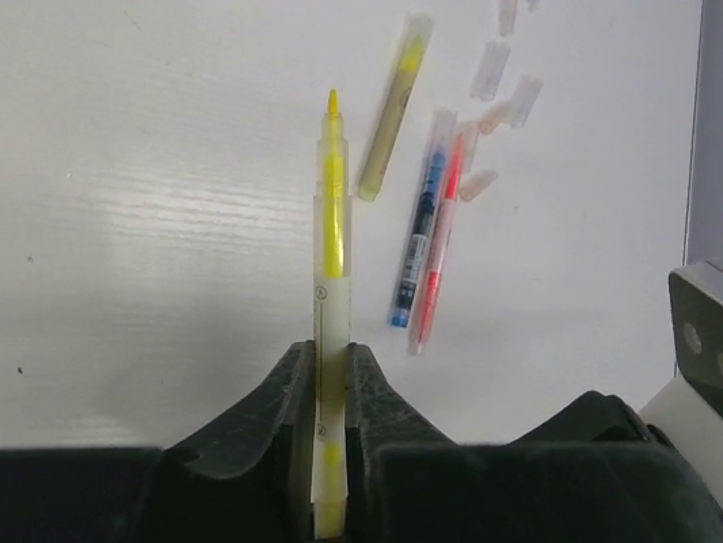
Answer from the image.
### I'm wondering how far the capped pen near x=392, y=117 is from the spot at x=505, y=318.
6.6in

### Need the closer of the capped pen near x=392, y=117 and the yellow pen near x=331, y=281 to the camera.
the yellow pen

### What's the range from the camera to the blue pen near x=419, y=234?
12.9in

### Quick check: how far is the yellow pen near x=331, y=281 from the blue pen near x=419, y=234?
7.8in

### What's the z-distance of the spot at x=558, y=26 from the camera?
16.5in

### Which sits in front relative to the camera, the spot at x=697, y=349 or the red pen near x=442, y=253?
the spot at x=697, y=349

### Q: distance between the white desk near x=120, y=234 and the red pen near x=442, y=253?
7.6in

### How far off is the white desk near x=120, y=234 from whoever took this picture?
9.1in

